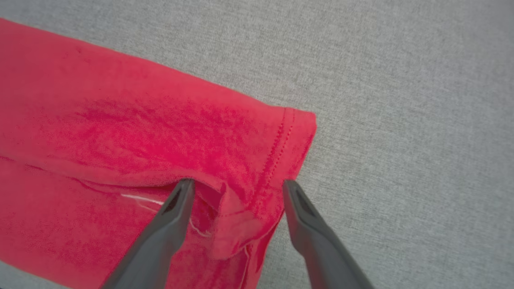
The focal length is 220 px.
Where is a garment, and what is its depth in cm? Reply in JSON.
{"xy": [78, 126], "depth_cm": 13.3}
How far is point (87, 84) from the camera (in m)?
0.13
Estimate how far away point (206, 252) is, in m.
0.13
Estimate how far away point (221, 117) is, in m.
0.12
